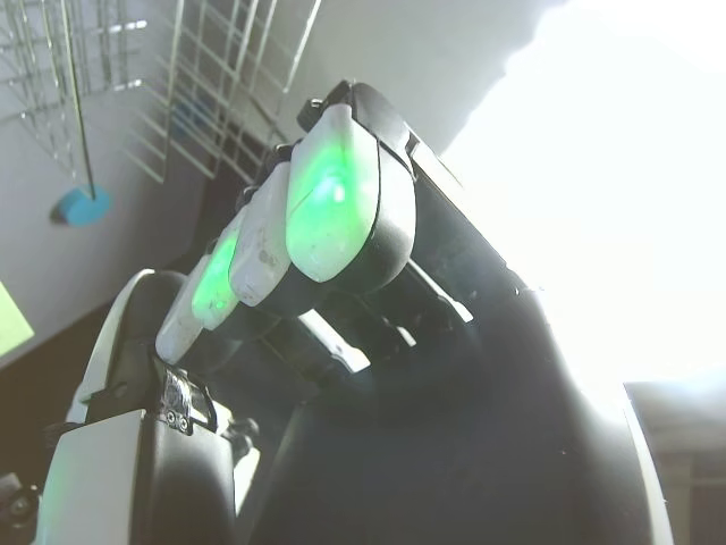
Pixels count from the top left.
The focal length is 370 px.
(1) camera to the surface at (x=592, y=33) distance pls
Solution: 329 millimetres
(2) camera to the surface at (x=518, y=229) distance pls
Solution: 495 millimetres
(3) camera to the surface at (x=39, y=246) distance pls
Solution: 430 millimetres
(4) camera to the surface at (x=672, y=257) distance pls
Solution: 441 millimetres
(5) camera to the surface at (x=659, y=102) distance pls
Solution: 349 millimetres
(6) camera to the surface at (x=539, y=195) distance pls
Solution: 456 millimetres
